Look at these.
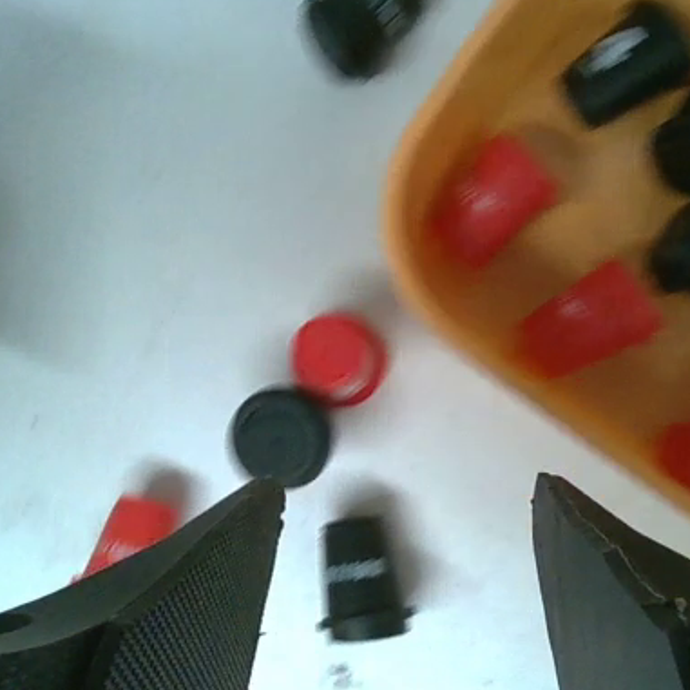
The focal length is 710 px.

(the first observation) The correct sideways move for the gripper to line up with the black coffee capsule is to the right.
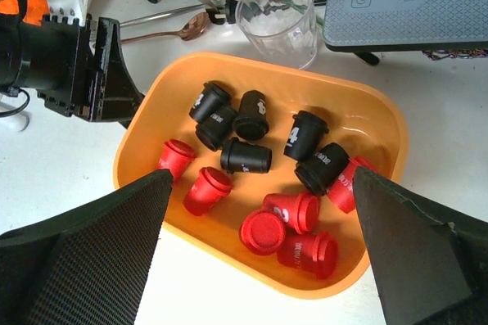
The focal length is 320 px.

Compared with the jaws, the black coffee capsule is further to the right in the image.
